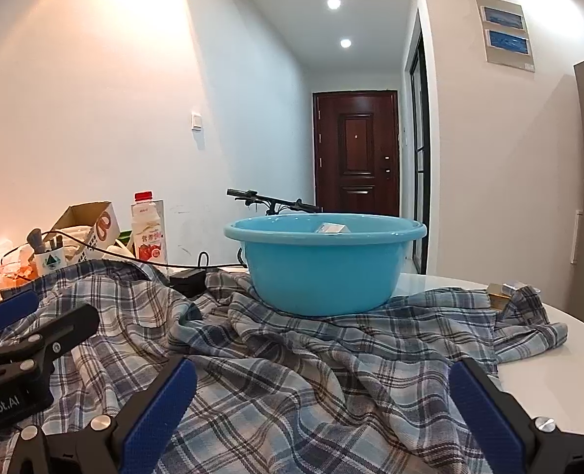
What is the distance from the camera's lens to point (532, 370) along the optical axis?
0.221 m

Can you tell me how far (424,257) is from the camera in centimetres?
251.8

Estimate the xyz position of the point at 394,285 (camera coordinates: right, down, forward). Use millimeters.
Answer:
(147, 68, 411)

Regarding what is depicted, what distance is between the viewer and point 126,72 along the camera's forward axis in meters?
0.966

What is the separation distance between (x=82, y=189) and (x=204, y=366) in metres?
0.915

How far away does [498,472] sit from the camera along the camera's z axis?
4.9cm

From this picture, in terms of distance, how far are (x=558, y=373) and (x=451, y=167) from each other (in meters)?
1.413

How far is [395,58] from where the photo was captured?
3.043 metres

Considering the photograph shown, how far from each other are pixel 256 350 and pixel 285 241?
12.0 centimetres

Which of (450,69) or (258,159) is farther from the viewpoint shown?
(258,159)

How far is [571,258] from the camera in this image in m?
1.229

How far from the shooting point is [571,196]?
1.174 m

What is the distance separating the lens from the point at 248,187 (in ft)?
7.163

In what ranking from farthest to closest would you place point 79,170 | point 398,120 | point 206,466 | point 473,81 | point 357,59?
point 398,120 → point 357,59 → point 473,81 → point 79,170 → point 206,466

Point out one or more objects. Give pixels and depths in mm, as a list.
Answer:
- brown cardboard box (87, 227): 550 mm
- plain turquoise basin (324, 267): 349 mm
- dark reddish-brown door (356, 154): 4076 mm
- red-capped white carton (149, 235): 590 mm

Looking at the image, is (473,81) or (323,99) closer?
(473,81)

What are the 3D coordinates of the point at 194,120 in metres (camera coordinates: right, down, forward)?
(-0.527, -0.632, 1.484)

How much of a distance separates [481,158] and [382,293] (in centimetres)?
137.9
